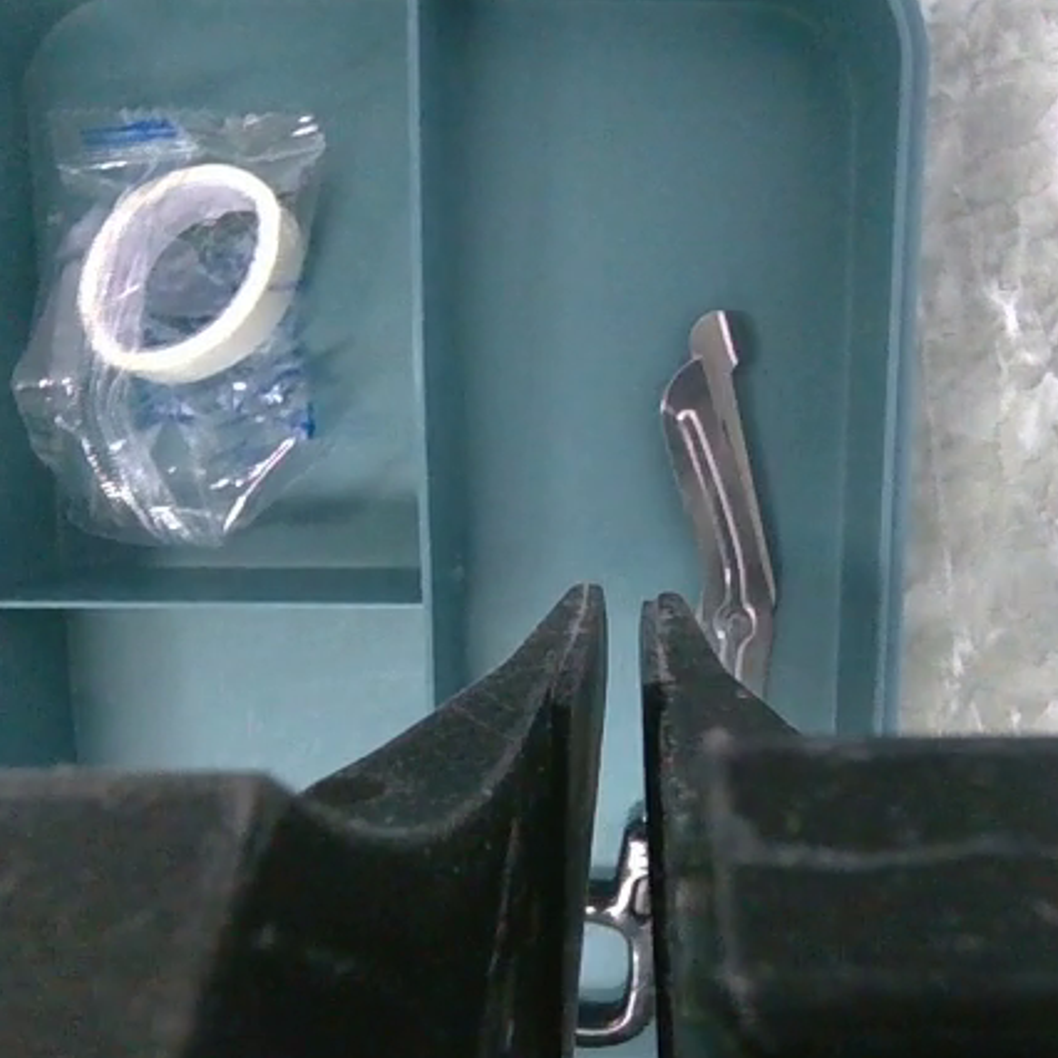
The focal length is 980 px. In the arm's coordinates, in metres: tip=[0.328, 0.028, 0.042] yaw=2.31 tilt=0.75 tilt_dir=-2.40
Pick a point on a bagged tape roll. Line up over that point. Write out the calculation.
Bagged tape roll: at (185, 276)
Going straight down, the gripper lands at: (645, 557)
Gap right in the image ≈ -0.081 m
Gap up in the image ≈ 0.052 m
Image right, in the arm's axes = (cos(yaw), sin(yaw)) = (cos(2.31), sin(2.31)) = (-0.674, 0.739)
Image up, in the arm's axes = (-sin(yaw), cos(yaw)) = (-0.739, -0.674)
Move = gap right * image right + gap up * image up = -0.081 * (-0.674, 0.739) + 0.052 * (-0.739, -0.674) = (0.016, -0.095) m
Goal = tip + move = (0.328, 0.028) + (0.016, -0.095) = (0.344, -0.067) m
Length of the move = sqrt(0.016^2 + (-0.095)^2) = 0.096 m
Lined up before the move (within 0.02 m)? 0.096 >= 0.02, so no
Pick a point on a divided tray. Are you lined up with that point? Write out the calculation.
Divided tray: at (905, 276)
Going straight down, the gripper lands at: (645, 557)
Gap right in the image ≈ 0.040 m
Gap up in the image ≈ 0.050 m
Image right, in the arm's axes = (cos(yaw), sin(yaw)) = (cos(2.31), sin(2.31)) = (-0.674, 0.739)
Image up, in the arm's axes = (-sin(yaw), cos(yaw)) = (-0.739, -0.674)
Move = gap right * image right + gap up * image up = 0.040 * (-0.674, 0.739) + 0.050 * (-0.739, -0.674) = (-0.064, -0.004) m
Goal = tip + move = (0.328, 0.028) + (-0.064, -0.004) = (0.264, 0.024) m
Length of the move = sqrt((-0.064)^2 + (-0.004)^2) = 0.064 m
Lined up (within 0.02 m)? 0.064 >= 0.02, so no
